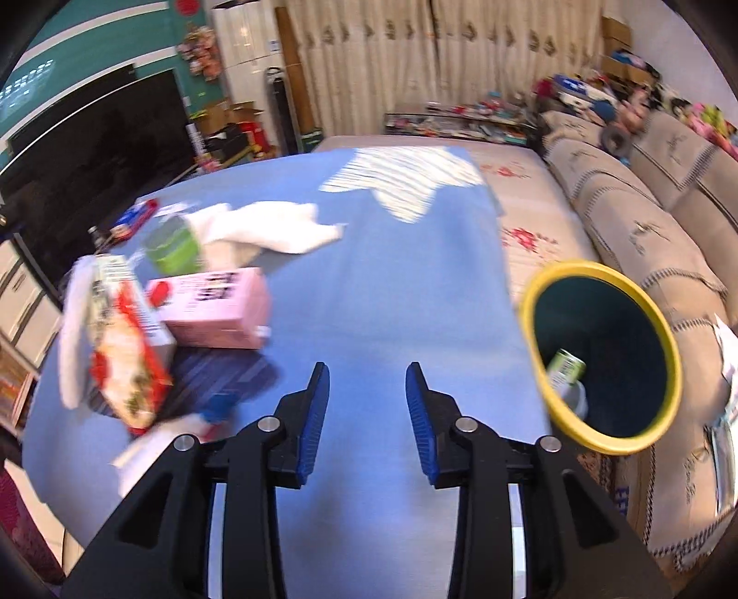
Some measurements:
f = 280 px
I want to know how far the green-labelled container near (565, 369) is from the camera.
A: 60.4 cm
B: 33.5 cm

B

Depth estimate for the blue-clothed table near (392, 286), please.
A: 70.7 cm
B: 22.4 cm
C: 12.6 cm
D: 39.8 cm

B

Estimate the extra distance from the camera to the surface at (516, 85) compared with the surface at (211, 267).
A: 151.3 cm
B: 221.2 cm
C: 323.4 cm

A

Estimate depth: the pink box near (216, 309).
A: 11.1 cm
B: 17.4 cm

B

I need to know which is nearer the camera, the surface at (323, 197) or the green cup near (172, 249).
A: the green cup near (172, 249)
B: the surface at (323, 197)

A

Looking at this photo, what's the depth of the surface at (214, 79)?
A: 164.8 cm
B: 80.6 cm

A

